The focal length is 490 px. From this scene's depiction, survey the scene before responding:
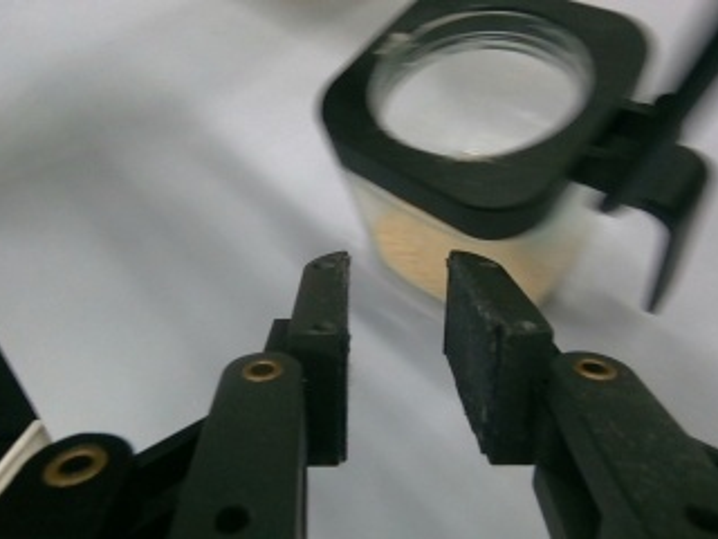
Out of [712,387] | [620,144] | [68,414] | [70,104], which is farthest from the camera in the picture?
[70,104]

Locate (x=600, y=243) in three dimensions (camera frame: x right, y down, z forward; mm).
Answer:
(93, -10, 186)

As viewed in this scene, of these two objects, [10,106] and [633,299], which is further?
[10,106]

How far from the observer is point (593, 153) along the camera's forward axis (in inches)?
4.39

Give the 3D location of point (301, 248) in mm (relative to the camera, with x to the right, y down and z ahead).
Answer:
(-26, -10, 222)

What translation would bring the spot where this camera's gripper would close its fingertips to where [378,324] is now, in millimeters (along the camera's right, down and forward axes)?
(-2, 15, 82)

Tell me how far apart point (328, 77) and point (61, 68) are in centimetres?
21.0

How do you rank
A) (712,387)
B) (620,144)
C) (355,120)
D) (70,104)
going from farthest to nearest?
(70,104), (712,387), (355,120), (620,144)

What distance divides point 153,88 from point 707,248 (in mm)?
306

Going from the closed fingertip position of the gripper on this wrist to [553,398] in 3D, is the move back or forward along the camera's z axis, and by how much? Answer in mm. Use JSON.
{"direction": "back", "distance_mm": 42}

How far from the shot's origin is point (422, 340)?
0.612ft

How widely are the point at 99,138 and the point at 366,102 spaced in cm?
23.0

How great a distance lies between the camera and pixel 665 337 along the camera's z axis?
16.5cm

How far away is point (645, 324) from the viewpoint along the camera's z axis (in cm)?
16.9

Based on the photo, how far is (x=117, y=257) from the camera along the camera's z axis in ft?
0.81

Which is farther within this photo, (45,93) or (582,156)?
(45,93)

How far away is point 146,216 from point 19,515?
0.23 metres

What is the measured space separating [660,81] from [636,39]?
11.2 cm

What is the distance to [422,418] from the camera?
0.17 meters

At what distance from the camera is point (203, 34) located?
319 millimetres

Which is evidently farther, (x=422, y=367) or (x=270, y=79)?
(x=270, y=79)

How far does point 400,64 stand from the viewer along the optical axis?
0.14 metres

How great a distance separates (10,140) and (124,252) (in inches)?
5.93

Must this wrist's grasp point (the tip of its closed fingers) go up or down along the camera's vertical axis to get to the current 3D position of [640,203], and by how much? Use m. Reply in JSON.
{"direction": "up", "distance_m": 0.022}

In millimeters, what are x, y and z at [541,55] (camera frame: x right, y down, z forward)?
(52, -61, 138)

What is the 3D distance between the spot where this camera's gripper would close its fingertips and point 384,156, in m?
0.04

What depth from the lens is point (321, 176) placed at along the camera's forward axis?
239 mm
